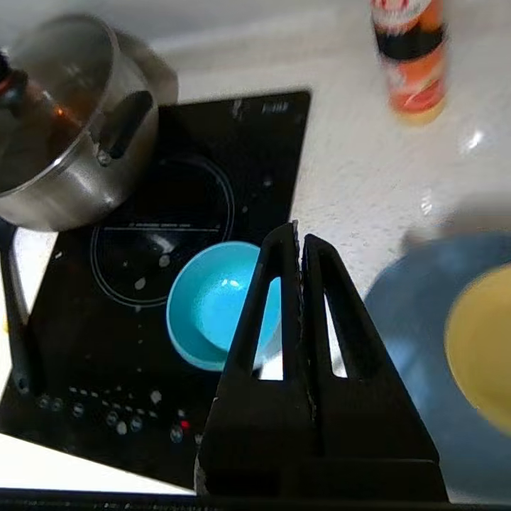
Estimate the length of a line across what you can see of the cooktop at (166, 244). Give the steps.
True span: about 42.4 cm
Endpoints: (90, 458), (218, 101)
Apparent span = sqrt((218 - 90)^2 + (458 - 101)^2) = 379 px
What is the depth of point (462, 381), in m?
0.316
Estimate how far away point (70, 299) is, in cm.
53.6
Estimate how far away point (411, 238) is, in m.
0.416
